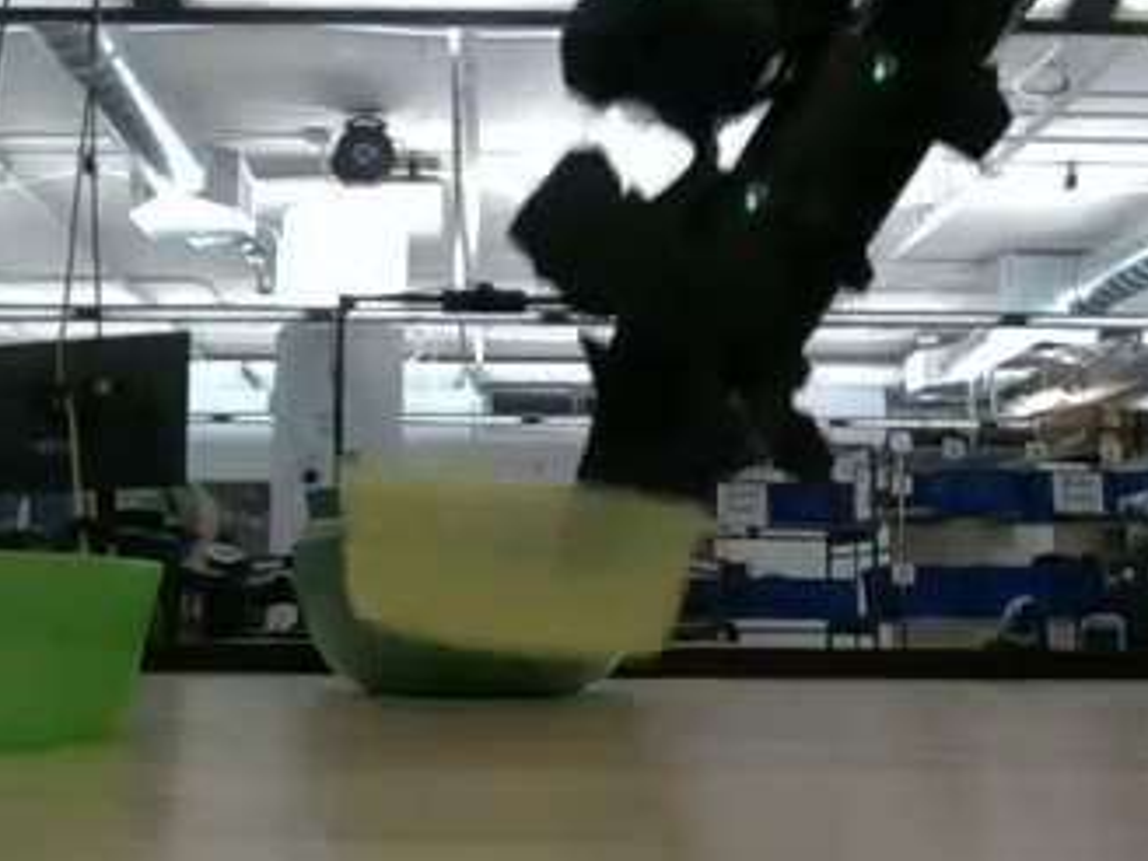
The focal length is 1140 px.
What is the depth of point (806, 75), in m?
0.393
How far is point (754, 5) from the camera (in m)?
0.390
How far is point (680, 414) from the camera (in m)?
0.381
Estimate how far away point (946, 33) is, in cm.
39.8
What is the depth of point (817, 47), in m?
0.396
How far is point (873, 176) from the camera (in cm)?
38.6
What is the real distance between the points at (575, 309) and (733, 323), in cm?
10.0
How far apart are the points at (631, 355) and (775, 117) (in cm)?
9.9
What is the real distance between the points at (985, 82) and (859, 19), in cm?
6.5
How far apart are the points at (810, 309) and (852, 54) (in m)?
0.086
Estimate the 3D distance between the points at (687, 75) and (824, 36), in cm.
4.8
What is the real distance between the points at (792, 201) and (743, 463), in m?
0.092
